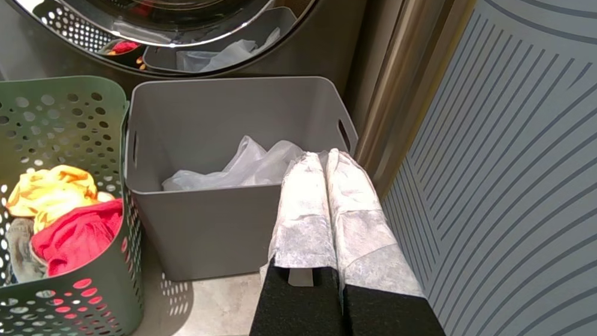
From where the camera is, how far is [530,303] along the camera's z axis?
0.799ft

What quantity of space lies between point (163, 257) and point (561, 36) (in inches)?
23.85

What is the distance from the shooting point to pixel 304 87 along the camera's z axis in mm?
740

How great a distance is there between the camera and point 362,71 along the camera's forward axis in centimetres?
76.5

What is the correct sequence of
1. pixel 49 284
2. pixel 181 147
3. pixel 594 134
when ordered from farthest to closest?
pixel 181 147 → pixel 49 284 → pixel 594 134

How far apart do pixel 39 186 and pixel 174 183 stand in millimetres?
238

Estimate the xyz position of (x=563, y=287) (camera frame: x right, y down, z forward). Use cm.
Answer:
(15.1, 6.8, 22.0)

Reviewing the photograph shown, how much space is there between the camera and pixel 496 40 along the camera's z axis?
280 millimetres

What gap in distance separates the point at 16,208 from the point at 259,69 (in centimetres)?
50.6

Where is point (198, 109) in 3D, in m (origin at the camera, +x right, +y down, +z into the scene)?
(-0.187, -0.110, 0.726)

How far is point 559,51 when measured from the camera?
0.23 m

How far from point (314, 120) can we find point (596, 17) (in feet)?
1.97

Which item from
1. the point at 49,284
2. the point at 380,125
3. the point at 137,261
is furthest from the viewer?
the point at 137,261

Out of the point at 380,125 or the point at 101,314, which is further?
the point at 101,314

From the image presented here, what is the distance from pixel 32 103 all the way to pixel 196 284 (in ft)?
1.39

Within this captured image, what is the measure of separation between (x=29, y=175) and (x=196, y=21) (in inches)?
16.54

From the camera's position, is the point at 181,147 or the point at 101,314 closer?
the point at 101,314

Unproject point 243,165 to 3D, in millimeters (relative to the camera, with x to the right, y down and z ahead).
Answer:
(-112, -5, 782)

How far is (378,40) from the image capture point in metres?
0.71

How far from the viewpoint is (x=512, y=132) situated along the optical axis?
26.3 centimetres

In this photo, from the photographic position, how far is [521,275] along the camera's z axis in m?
0.25

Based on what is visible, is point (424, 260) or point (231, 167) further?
point (231, 167)

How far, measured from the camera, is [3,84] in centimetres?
60.9
